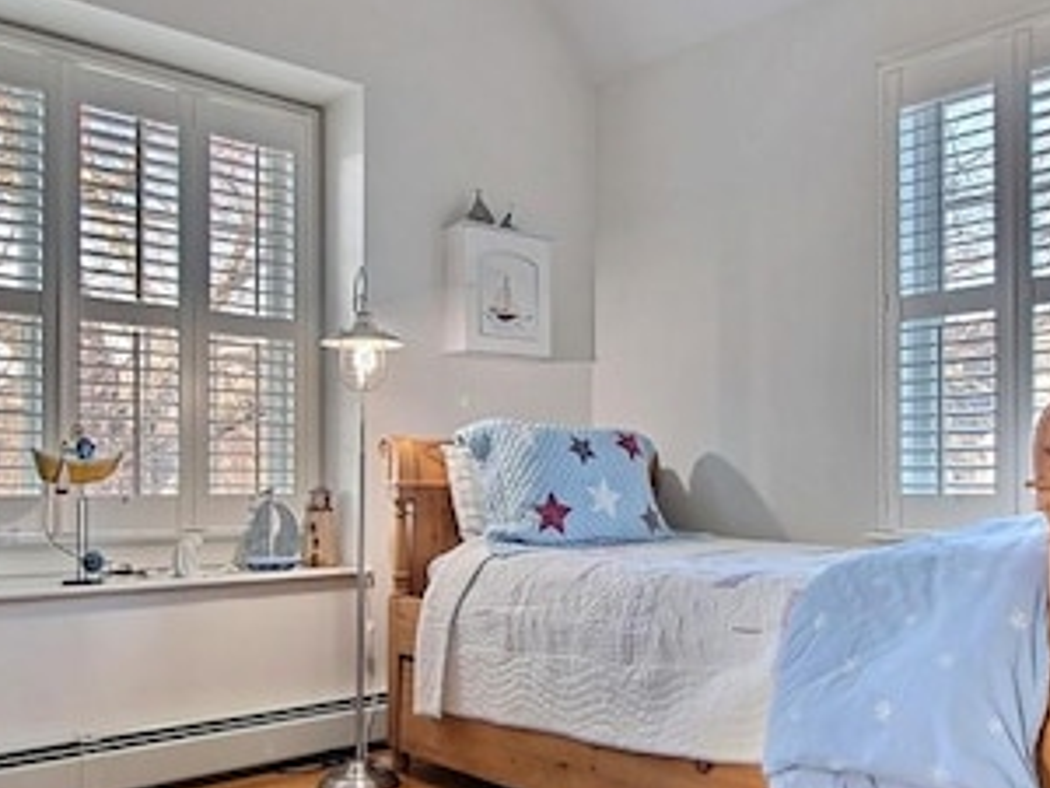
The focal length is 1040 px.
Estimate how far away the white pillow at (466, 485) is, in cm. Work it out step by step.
Edges: (456, 441), (472, 539)
True span ≈ 29.2 cm
Span in pixels = √((472 - 456)² + (539 - 441)²) = 99 px
Depth = focal length × true span / span in pixels = 1040 × 29.2 / 99 = 306.7 cm
